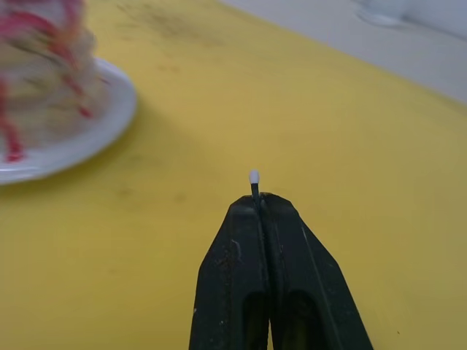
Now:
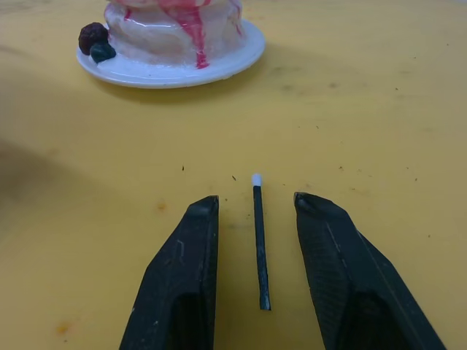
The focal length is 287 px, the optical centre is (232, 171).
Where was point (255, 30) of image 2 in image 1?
[117, 107]
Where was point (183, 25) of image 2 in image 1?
out of view
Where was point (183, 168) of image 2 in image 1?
out of view
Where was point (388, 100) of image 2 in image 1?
hidden
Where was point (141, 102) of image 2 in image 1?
out of view
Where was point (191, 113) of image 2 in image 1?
out of view
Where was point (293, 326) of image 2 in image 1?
out of view
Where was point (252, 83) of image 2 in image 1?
[89, 177]
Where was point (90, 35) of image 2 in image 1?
out of view
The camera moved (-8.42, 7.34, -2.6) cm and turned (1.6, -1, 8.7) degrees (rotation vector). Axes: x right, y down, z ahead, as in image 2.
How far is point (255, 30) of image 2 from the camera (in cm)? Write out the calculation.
In image 1: (117, 107)
Lens distortion: small
Corrected for the turn = (117, 107) rotated by (-1.6, 1, -8.7) degrees = (116, 133)
Shift in x = 116 - 255 = -139 px
Pixels from centre = 116 - 232 = -116 px
Depth = (focal length * move right - pixels from centre * move ahead) / shift = (287 * (-8.42) - (-116) * (-2.6)) / (-139) = (-2416.54 - 301.6) / (-139) = -2718.14 / (-139) = 19.6 cm
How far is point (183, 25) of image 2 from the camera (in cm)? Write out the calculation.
In image 1: out of view, so can't triangulate
Depth: about 15.0 cm
